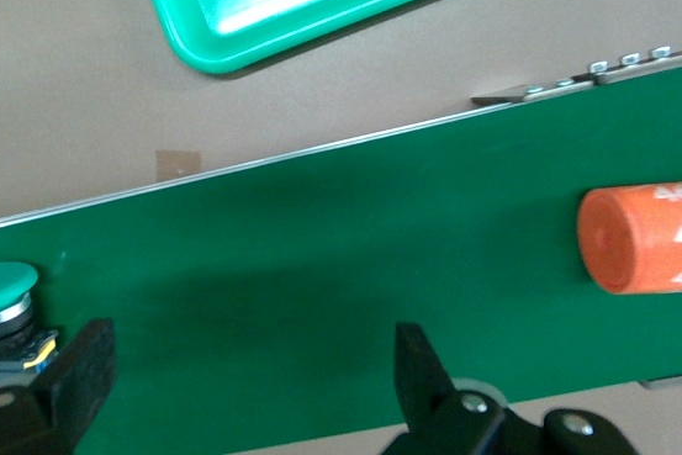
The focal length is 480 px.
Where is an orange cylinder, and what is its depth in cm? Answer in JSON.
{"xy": [634, 238], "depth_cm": 19.1}
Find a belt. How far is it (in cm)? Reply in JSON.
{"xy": [226, 295], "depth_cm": 24.1}
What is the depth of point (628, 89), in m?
0.217
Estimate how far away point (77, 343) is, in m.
0.131
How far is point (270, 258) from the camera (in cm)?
23.8
